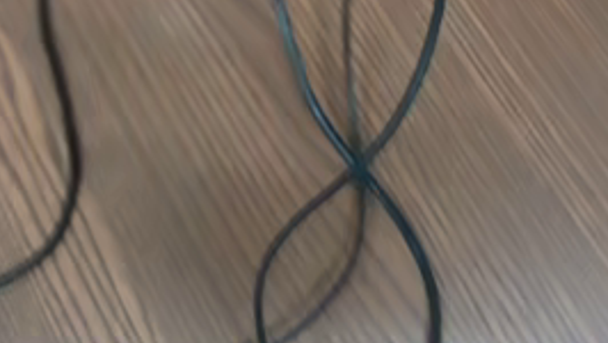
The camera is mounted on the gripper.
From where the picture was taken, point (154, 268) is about 36.6 cm away.
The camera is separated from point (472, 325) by 35.7 cm.
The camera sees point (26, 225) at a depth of 37.2 cm.
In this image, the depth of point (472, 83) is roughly 38.3 cm.
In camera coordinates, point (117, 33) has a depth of 39.4 cm.
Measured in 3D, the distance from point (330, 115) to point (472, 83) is 7.5 cm.
